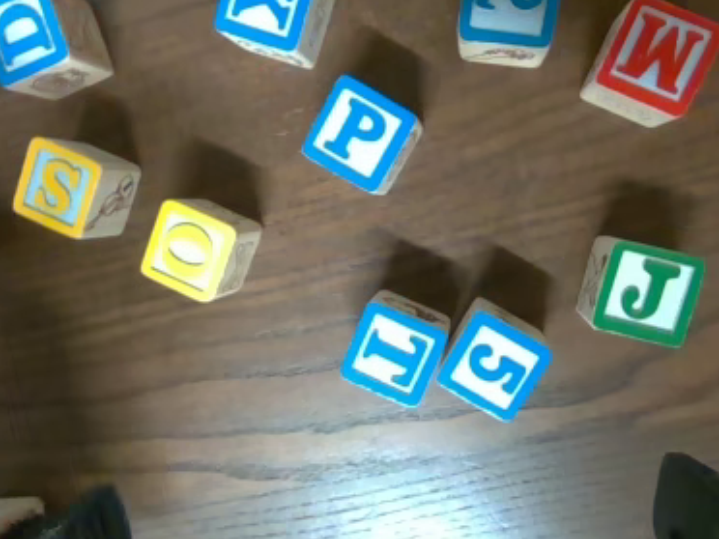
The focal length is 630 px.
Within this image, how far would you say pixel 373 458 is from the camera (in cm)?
25.5

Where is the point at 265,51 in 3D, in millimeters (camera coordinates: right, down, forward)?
(-34, -79, 230)

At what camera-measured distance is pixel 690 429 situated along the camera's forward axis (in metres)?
0.232

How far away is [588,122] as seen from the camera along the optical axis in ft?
0.747

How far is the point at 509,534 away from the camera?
0.248 meters

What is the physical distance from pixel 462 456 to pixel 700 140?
0.148m

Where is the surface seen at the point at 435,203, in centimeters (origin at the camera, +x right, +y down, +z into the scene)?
(2.9, -2.5, 24.0)

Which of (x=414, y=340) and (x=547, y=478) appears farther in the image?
(x=547, y=478)

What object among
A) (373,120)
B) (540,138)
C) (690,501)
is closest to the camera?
(690,501)

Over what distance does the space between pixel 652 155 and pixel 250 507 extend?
0.214 metres

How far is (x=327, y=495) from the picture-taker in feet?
0.854

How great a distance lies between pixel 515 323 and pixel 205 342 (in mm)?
127

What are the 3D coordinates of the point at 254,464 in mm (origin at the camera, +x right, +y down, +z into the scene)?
(-45, 83, 265)

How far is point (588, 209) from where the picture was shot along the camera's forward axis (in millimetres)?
231

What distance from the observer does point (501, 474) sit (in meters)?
0.246

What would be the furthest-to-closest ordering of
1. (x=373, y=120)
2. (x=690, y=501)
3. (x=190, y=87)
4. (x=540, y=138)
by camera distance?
(x=190, y=87) → (x=540, y=138) → (x=373, y=120) → (x=690, y=501)

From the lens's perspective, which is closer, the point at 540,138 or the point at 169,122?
the point at 540,138

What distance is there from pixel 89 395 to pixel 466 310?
0.550 ft

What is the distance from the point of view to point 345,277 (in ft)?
0.818

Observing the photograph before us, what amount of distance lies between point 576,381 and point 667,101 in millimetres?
106

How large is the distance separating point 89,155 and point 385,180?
0.369 ft

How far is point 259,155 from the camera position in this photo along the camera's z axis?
0.821 feet

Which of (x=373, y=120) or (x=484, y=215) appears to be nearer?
(x=373, y=120)
